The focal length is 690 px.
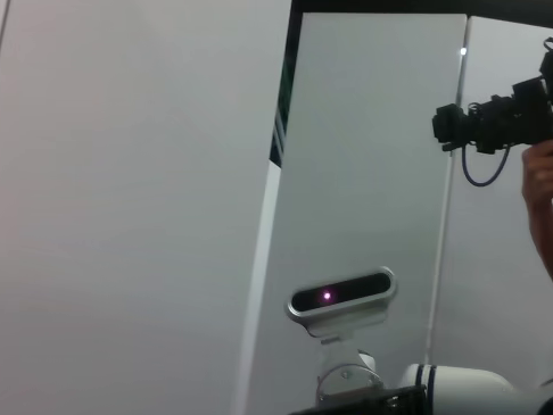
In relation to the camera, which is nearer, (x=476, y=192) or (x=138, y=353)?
(x=138, y=353)

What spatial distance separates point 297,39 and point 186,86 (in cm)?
62.9

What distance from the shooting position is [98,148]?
0.933 m

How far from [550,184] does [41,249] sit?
66.6 centimetres

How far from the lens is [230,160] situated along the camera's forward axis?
96.1 cm

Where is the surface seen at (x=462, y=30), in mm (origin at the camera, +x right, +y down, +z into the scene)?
(426, -407, 1591)

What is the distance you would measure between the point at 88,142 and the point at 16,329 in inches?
10.01

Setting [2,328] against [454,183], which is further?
[454,183]

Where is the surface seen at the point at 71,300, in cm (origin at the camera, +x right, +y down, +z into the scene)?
(-26.2, 12.0, 89.8)

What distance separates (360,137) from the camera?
1522mm

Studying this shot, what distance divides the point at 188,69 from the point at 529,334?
3.211 ft

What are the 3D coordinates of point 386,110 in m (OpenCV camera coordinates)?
(0.244, -0.216, 1.541)

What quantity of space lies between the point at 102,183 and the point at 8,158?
0.389 ft

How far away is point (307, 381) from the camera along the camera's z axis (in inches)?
56.30

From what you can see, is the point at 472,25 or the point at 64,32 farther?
the point at 472,25

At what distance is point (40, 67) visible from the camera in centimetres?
93.2

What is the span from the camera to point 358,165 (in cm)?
150.8

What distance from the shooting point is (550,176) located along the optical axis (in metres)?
0.906

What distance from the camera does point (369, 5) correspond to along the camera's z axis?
3631 millimetres

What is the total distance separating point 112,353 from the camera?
0.899 metres

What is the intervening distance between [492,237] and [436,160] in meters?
0.208
